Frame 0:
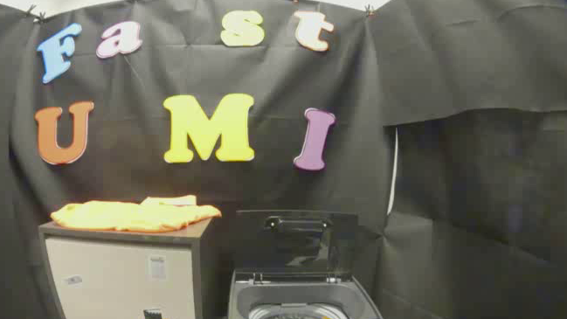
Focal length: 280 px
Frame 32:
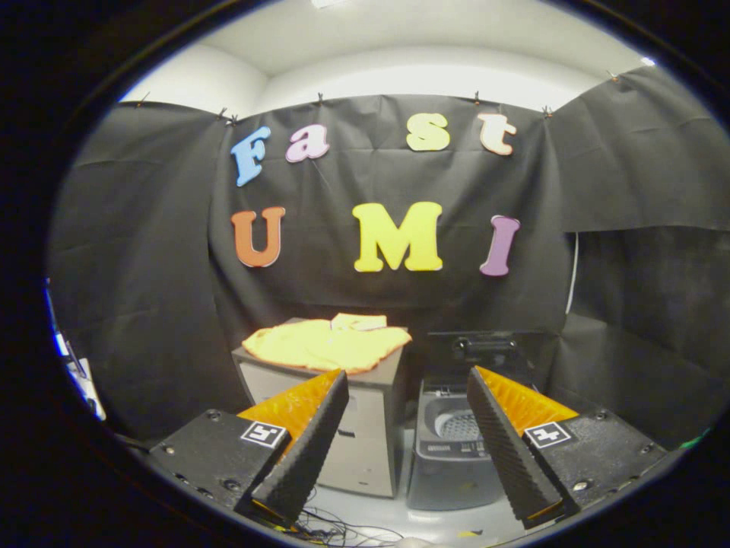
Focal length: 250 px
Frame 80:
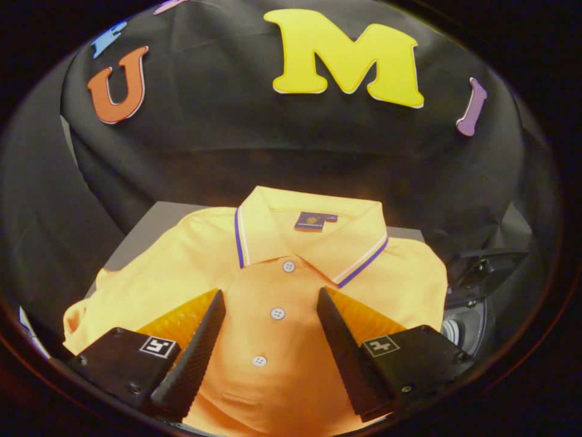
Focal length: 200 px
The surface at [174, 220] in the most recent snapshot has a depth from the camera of 8.3 inches.
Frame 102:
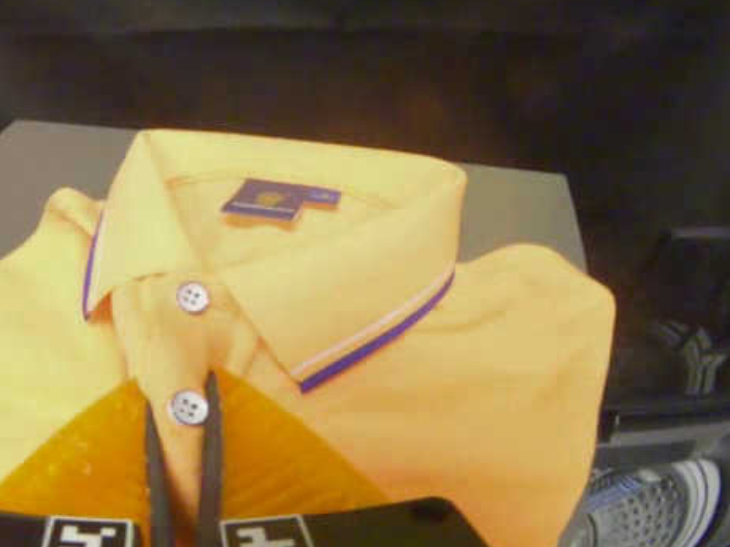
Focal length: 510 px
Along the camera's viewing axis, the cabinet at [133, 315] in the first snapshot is 17.0 inches out.
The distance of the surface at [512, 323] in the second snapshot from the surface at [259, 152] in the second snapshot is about 60.7 inches.
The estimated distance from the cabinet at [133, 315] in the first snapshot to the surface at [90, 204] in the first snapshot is 12.2 inches.
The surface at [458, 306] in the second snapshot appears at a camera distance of 38.1 inches.
